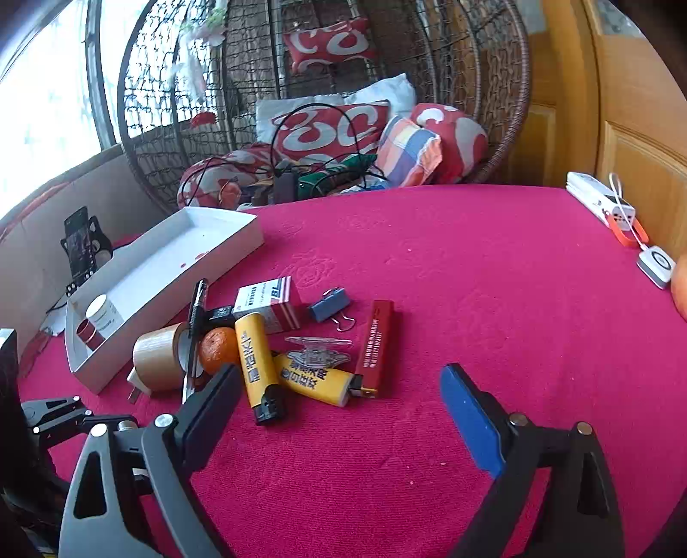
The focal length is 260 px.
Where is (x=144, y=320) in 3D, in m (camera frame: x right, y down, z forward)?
(-0.207, 0.032, 0.221)

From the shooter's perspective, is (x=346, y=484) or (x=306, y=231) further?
(x=306, y=231)

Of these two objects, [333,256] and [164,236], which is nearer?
[333,256]

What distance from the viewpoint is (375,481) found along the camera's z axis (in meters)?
0.117

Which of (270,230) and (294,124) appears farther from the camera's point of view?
(294,124)

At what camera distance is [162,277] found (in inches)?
12.88

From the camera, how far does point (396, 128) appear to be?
51.6 centimetres

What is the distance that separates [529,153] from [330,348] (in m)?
0.701

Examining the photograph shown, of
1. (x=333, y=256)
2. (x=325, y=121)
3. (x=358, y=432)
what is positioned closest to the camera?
(x=358, y=432)

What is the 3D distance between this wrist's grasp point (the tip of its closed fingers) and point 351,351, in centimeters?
6.2

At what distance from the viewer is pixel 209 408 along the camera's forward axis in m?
0.080

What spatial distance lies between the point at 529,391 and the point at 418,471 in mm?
89

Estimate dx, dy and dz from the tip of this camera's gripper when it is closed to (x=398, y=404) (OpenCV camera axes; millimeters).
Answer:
(35, 35, 23)

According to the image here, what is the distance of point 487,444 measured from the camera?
6.2 centimetres

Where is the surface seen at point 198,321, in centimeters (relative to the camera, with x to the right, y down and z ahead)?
(-11.6, 2.5, 19.1)

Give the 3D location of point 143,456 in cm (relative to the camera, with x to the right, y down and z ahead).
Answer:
(-5.6, 4.7, 4.8)

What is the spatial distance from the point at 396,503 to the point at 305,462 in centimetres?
5.8

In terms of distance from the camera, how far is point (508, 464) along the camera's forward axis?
1.85 inches

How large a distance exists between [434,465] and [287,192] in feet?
1.521

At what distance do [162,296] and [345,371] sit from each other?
0.205 m

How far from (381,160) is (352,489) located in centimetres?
62.1

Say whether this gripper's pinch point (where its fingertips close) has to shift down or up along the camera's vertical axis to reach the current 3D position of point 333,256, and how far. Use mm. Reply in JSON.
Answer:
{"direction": "up", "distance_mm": 73}

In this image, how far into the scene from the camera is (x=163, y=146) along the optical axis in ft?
1.790

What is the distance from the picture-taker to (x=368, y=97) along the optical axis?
732 mm

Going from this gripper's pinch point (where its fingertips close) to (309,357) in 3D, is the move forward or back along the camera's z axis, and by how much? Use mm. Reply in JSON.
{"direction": "forward", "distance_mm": 43}

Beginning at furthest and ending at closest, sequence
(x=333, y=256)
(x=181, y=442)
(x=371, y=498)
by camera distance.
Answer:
(x=333, y=256)
(x=371, y=498)
(x=181, y=442)

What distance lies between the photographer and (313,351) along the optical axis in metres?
0.172
